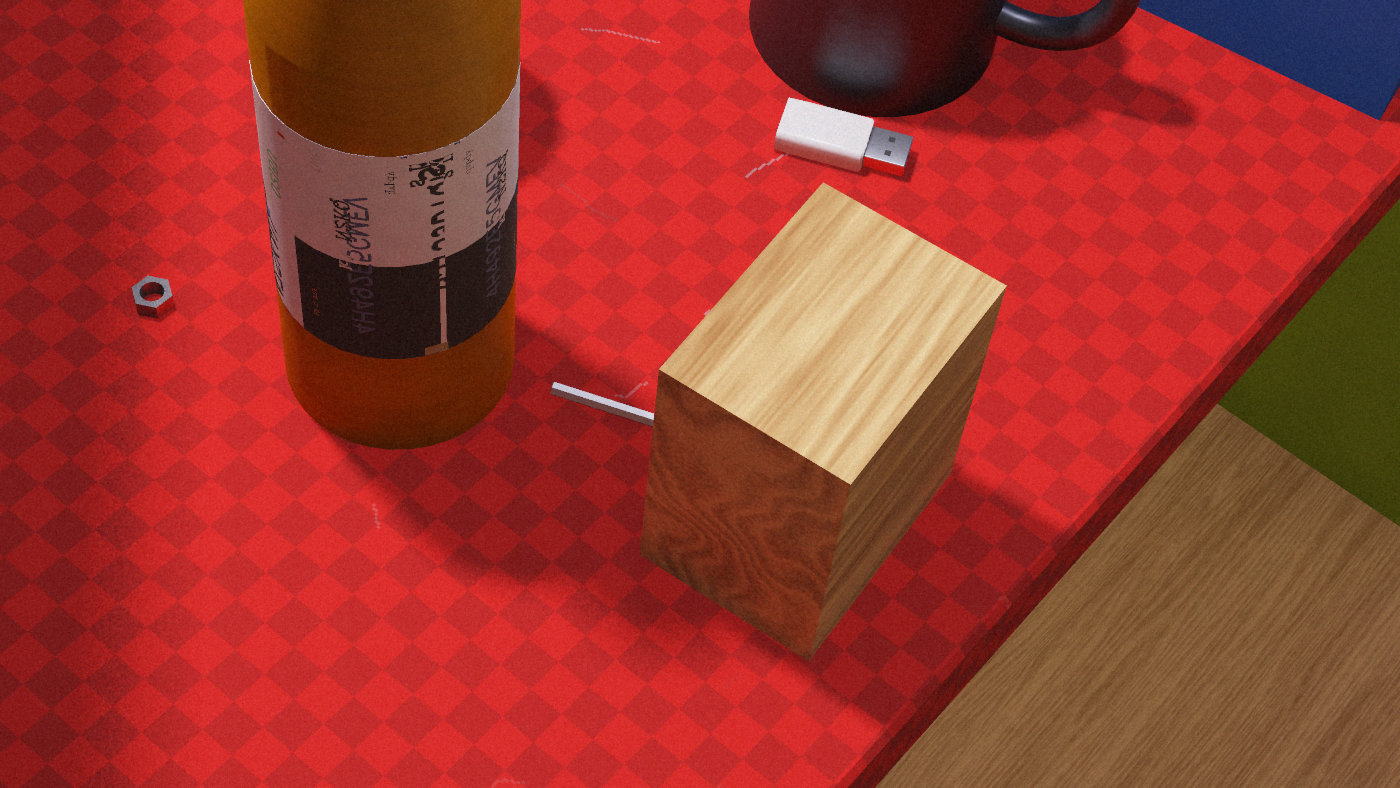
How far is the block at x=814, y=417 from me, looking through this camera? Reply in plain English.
Approximately 52.4cm.
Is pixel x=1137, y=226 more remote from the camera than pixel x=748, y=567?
yes
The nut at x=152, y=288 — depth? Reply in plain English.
Maybe 62.7cm.
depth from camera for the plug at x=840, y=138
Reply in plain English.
About 66.8cm from the camera.
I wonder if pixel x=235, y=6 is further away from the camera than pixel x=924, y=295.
yes
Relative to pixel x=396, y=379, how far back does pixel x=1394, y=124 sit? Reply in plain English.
11.7cm farther.
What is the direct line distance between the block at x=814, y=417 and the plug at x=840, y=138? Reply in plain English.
roughly 16.4cm
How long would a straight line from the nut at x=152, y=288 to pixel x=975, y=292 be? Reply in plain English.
It comes to 22.4cm.
